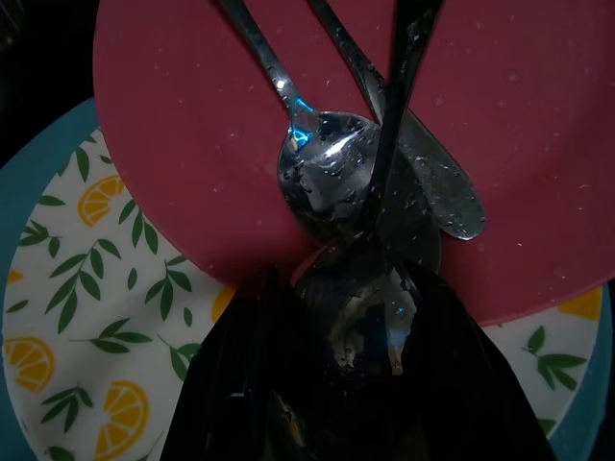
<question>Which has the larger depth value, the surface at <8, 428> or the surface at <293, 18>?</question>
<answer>Depth comparison of the surface at <8, 428> and the surface at <293, 18>: the farther is the surface at <293, 18>.</answer>
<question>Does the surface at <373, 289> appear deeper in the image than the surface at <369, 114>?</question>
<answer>No</answer>
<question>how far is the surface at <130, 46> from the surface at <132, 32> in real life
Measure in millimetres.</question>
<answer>The segment joining the surface at <132, 32> and the surface at <130, 46> has a length of 5 millimeters.</answer>
